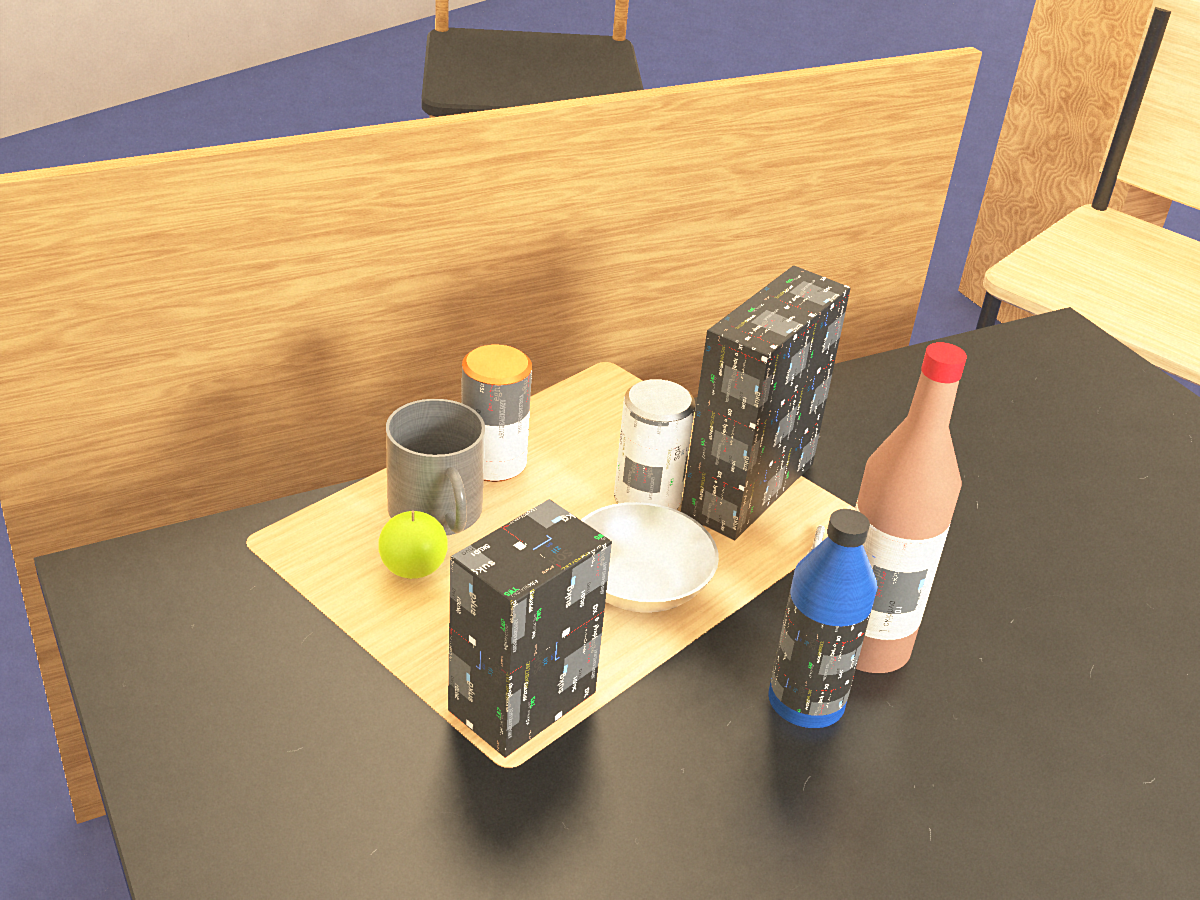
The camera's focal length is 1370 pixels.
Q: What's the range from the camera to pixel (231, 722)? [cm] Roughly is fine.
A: 107 cm
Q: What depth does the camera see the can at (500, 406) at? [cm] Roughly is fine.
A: 128 cm
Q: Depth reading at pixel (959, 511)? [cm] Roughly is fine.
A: 136 cm
